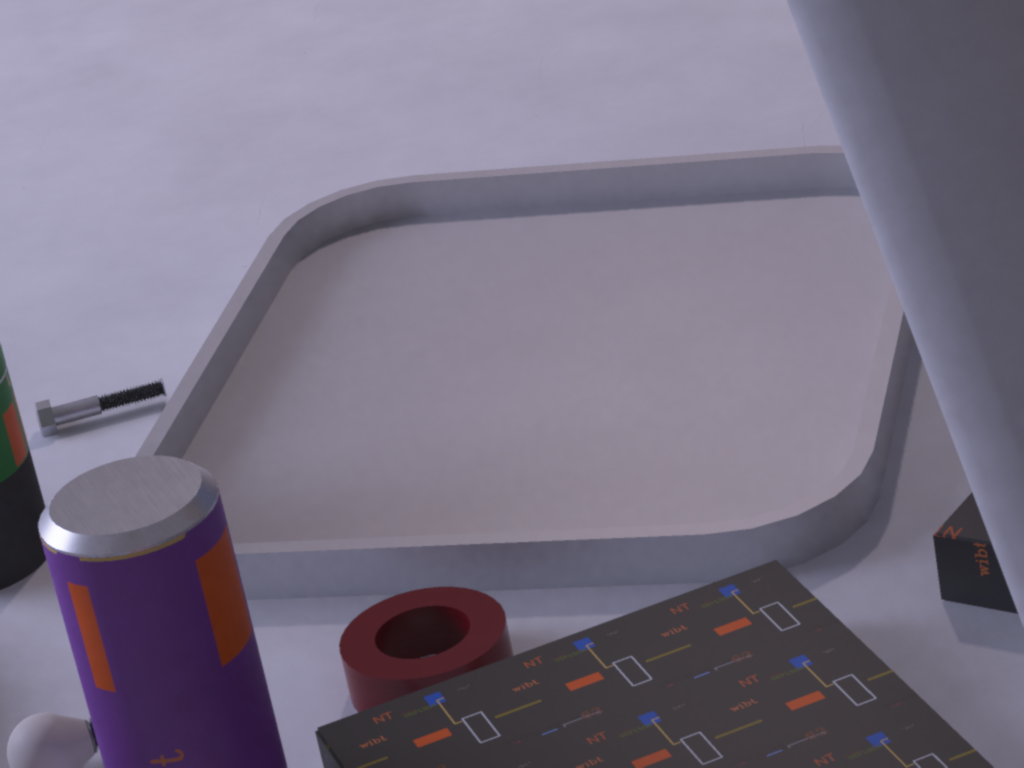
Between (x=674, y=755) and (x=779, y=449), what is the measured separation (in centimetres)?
22.1

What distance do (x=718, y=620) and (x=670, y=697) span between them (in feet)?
0.143

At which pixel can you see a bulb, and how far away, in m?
[51,742], 1.037 m

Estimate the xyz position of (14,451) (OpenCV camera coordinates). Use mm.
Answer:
(-179, 24, 1165)

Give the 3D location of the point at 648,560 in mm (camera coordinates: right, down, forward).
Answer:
(46, 60, 1094)

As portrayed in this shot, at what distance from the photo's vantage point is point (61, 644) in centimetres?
113.2

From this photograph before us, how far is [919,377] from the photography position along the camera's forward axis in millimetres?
1196

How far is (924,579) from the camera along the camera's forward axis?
42.18 inches

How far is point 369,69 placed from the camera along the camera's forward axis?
1568 millimetres

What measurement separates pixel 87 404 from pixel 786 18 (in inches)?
17.06

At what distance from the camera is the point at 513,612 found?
1.098 metres

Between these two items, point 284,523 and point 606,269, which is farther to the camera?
point 606,269

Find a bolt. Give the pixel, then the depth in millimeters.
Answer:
[91,406], 1276 millimeters

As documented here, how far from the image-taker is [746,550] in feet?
3.564

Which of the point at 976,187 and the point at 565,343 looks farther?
the point at 565,343

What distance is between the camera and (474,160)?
1447 mm

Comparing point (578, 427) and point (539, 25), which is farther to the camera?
point (539, 25)

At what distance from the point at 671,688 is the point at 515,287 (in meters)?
0.352

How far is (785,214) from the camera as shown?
1333mm
